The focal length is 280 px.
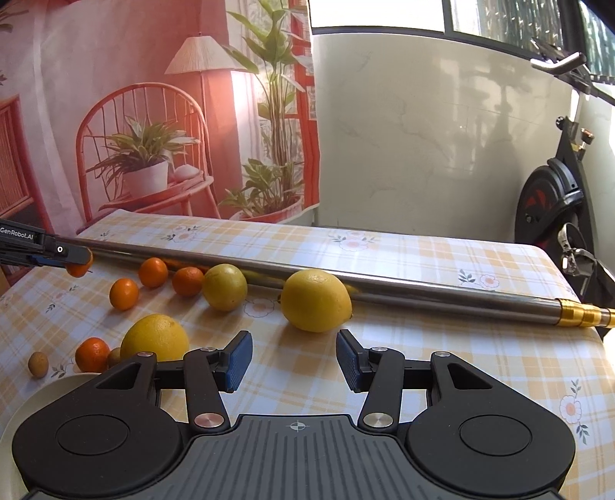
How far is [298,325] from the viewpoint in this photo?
0.25 meters

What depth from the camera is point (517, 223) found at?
3.118ft

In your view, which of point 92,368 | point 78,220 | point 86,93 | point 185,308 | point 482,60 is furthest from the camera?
point 482,60

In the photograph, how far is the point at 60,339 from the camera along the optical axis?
10.01 inches

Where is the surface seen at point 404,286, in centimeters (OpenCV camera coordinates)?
(10.6, 1.6, 26.1)

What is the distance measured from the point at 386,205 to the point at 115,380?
1.37m

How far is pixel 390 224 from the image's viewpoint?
4.398 feet

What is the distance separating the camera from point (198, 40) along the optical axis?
61.5cm

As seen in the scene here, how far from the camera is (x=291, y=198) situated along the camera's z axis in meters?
1.12

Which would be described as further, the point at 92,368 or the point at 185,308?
the point at 185,308

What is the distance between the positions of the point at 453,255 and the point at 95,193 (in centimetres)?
83.1

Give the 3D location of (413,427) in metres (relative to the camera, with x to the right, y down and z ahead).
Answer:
(0.026, 0.035, 0.052)

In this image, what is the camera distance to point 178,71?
0.63 meters

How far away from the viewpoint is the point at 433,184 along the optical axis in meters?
1.18

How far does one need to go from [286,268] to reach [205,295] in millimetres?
87

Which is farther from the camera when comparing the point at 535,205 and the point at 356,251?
the point at 535,205

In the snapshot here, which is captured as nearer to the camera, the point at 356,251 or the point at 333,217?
the point at 356,251

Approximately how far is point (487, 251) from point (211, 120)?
2.669 feet

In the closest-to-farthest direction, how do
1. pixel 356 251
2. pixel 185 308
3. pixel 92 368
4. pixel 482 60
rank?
pixel 92 368 < pixel 185 308 < pixel 356 251 < pixel 482 60

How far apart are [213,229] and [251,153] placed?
0.58 meters

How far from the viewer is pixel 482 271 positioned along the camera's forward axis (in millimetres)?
309

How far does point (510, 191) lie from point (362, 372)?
4.717ft

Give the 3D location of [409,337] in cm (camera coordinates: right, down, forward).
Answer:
(10.4, 6.2, 23.9)
